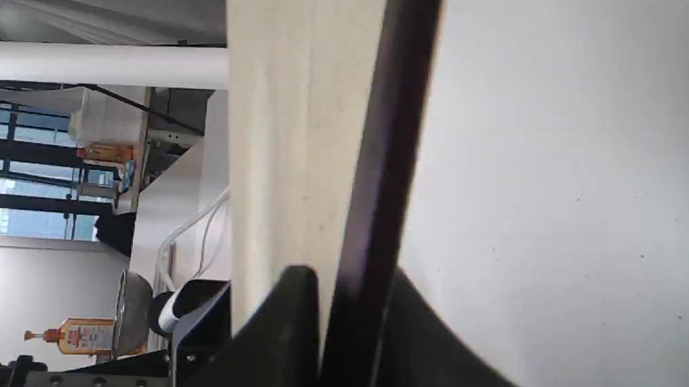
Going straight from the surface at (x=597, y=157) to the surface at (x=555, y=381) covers 10 centimeters.
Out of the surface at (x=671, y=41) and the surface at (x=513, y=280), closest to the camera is the surface at (x=671, y=41).
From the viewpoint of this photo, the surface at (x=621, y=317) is 24 centimeters away.
